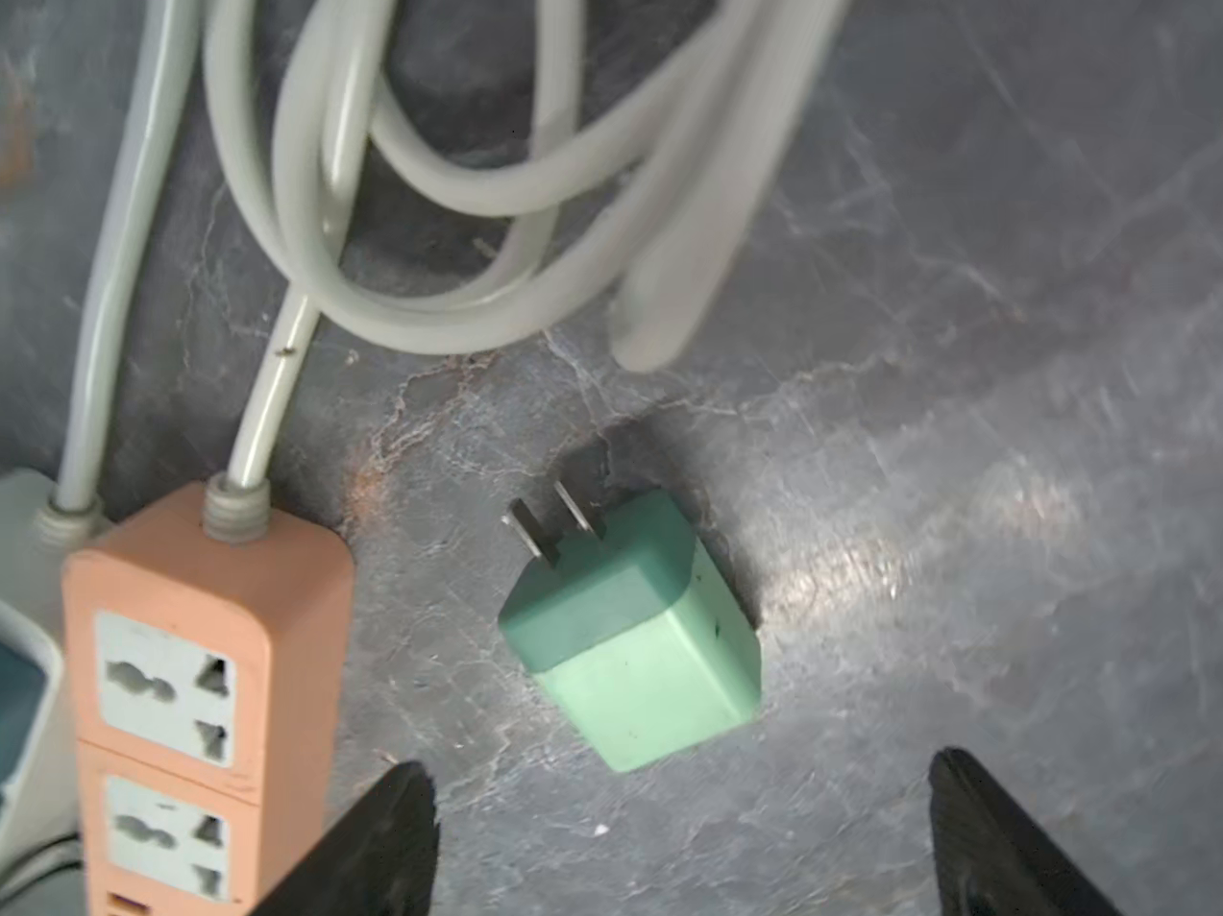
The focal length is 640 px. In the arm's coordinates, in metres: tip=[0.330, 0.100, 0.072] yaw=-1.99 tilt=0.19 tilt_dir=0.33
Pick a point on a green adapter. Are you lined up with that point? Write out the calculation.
Green adapter: at (623, 623)
Where the gripper would land: (704, 657)
Gap right in the picture ≈ -0.017 m
Gap up in the picture ≈ 0.007 m
Picture right, in the arm's axes = (cos(yaw), sin(yaw)) = (cos(-1.99), sin(-1.99)) = (-0.407, -0.913)
Picture up, in the arm's axes = (-sin(yaw), cos(yaw)) = (0.913, -0.407)
Move = gap right · picture right + gap up · picture up = -0.017 · (-0.407, -0.913) + 0.007 · (0.913, -0.407) = (0.013, 0.013) m
Target = tip + move = (0.330, 0.100) + (0.013, 0.013) = (0.343, 0.113) m
Length of the move = √(0.013² + 0.013²) = 0.018 m
Lined up (within 0.02 m)? 0.018 < 0.02, so yes
